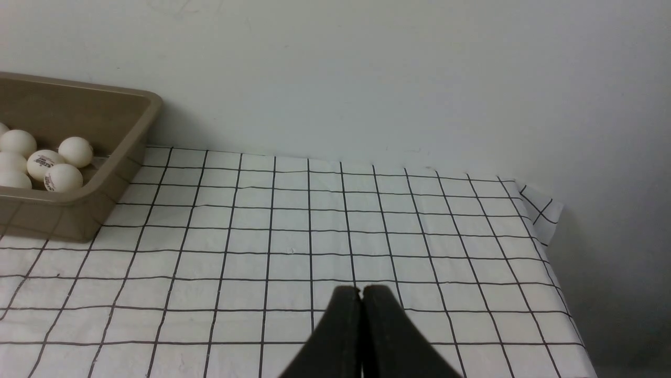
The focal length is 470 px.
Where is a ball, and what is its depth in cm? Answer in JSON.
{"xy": [75, 150], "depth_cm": 60.1}
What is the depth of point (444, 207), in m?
0.641
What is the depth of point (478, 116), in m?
0.650
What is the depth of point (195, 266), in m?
0.515
